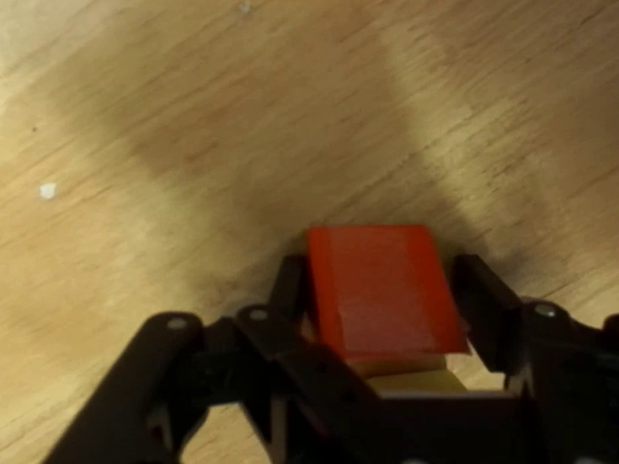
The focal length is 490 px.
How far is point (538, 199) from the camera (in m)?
0.16
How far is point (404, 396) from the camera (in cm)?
9.5
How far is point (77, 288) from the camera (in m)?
0.16
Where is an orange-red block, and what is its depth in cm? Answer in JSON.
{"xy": [386, 321], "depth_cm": 13.6}
